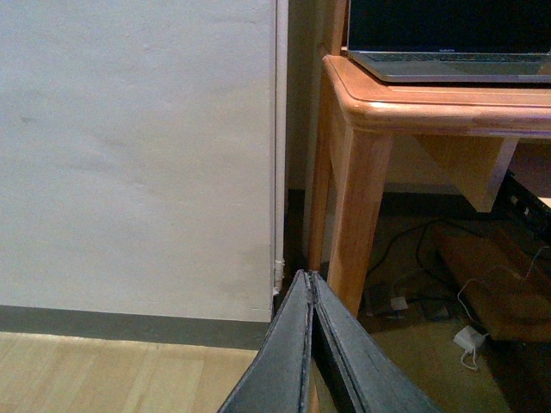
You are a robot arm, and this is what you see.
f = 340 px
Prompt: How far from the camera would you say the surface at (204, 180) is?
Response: 0.679 metres

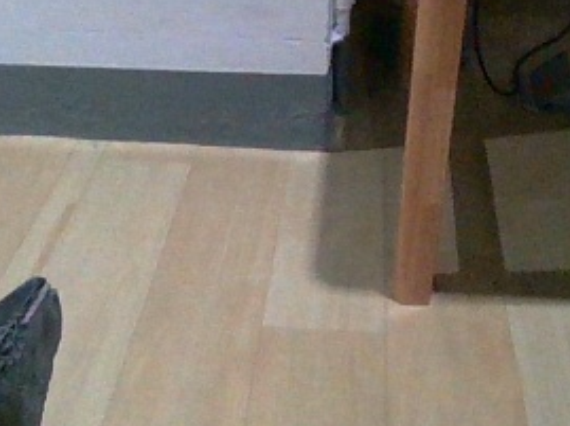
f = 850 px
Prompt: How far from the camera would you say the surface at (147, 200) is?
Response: 0.965 metres

